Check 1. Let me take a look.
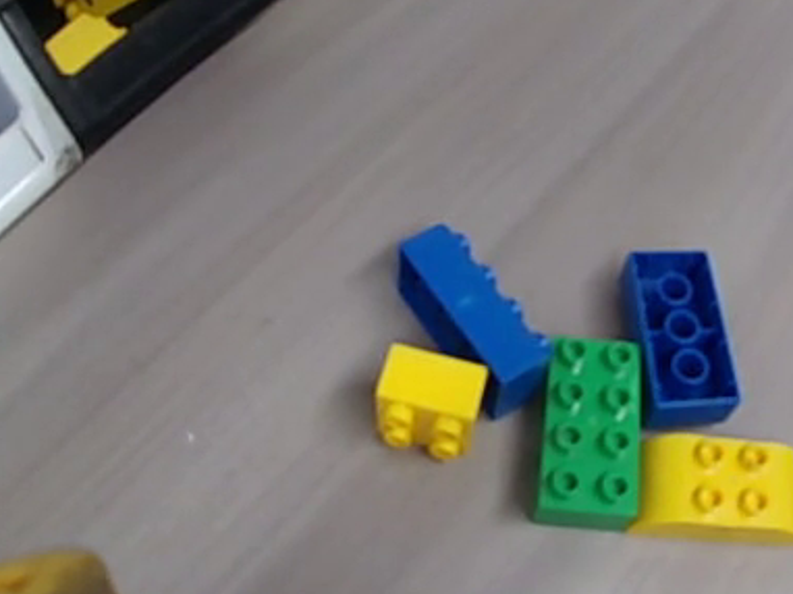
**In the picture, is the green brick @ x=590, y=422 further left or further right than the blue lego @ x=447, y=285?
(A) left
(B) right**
B

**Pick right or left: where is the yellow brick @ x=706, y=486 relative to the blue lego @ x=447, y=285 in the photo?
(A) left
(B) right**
B

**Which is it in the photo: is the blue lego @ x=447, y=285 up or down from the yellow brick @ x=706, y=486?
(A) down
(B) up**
B

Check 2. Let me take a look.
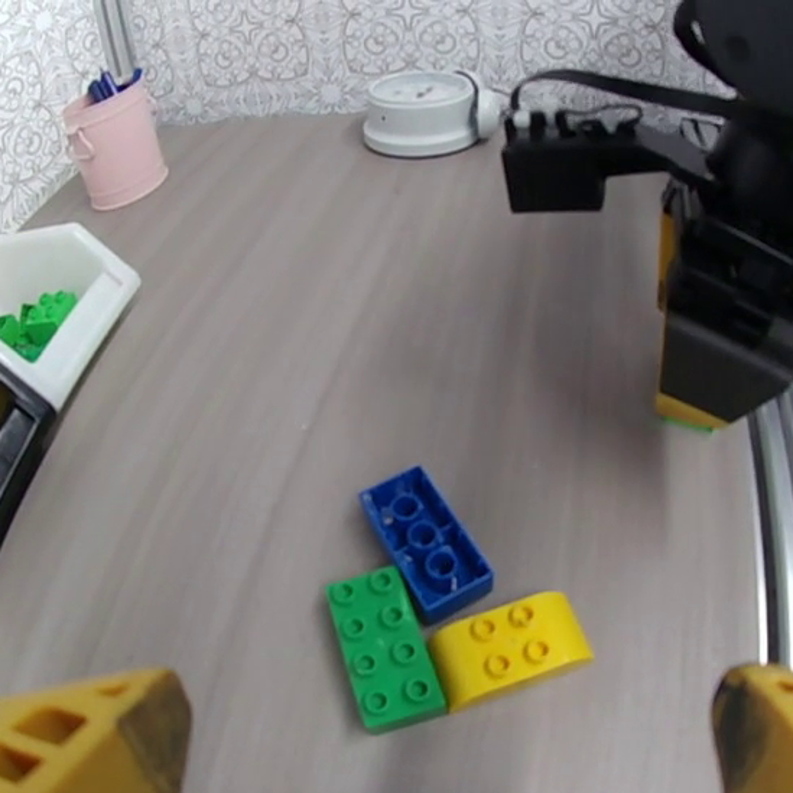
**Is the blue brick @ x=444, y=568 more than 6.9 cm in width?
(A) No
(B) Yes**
A

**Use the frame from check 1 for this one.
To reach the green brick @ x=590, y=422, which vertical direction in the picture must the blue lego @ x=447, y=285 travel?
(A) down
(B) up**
A

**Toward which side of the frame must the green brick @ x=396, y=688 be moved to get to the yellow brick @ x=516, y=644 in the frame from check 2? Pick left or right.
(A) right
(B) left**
A

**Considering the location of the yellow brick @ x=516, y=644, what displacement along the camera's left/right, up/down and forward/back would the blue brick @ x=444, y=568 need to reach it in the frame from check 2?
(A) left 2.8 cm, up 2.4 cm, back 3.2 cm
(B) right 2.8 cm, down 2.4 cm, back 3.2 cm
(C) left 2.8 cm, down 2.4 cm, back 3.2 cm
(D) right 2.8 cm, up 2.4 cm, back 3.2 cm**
B

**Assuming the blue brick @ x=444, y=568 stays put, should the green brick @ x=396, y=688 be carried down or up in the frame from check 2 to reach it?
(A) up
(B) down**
A

